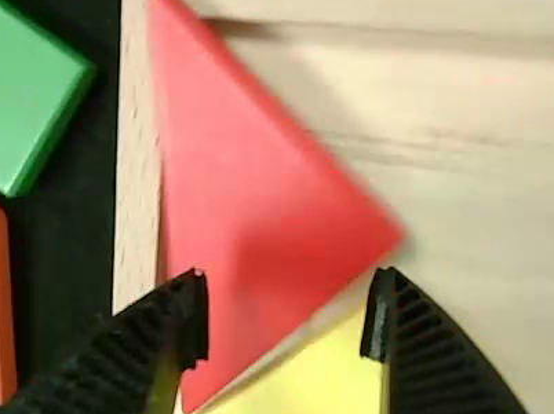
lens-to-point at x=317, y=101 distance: 137 millimeters
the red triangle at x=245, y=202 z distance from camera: 141 millimeters
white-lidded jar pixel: not in the image
